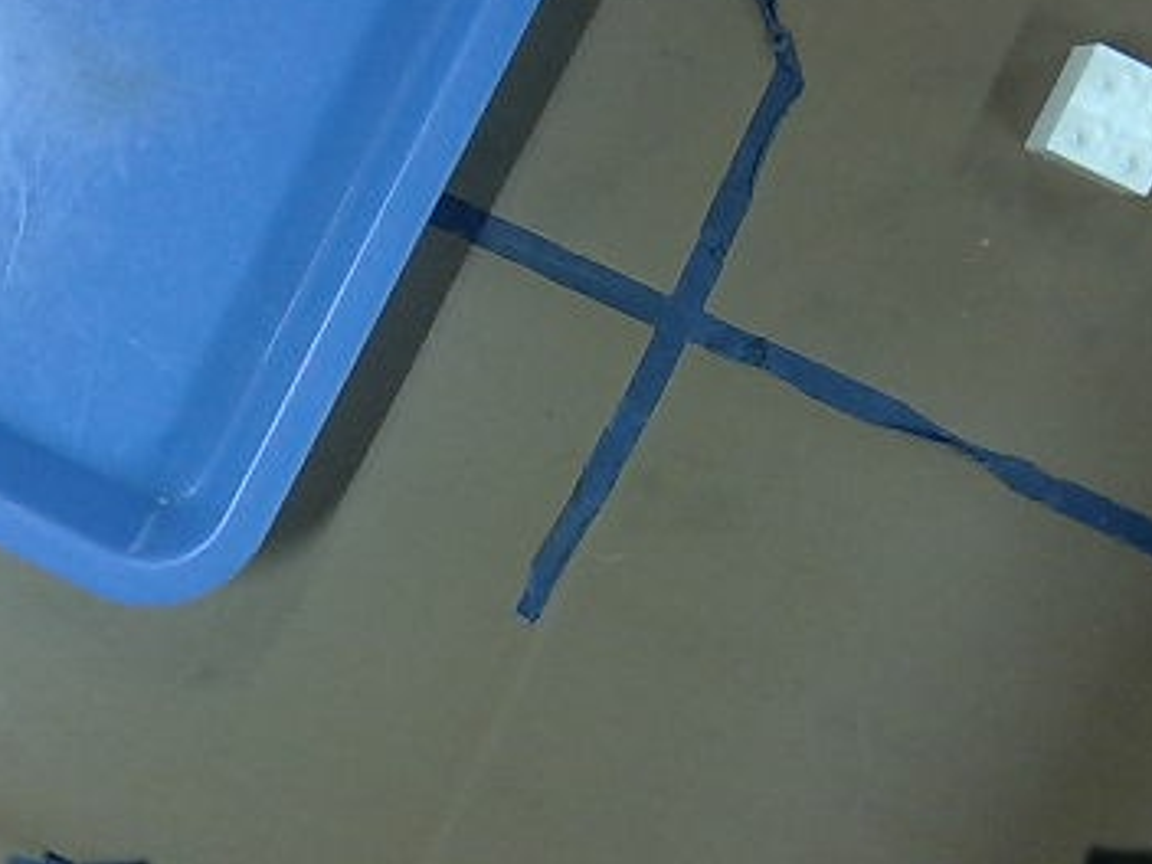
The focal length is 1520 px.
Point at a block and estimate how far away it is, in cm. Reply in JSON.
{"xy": [1114, 116], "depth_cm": 41.8}
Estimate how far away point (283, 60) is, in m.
0.440
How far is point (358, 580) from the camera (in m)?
0.462
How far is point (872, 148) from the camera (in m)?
0.441
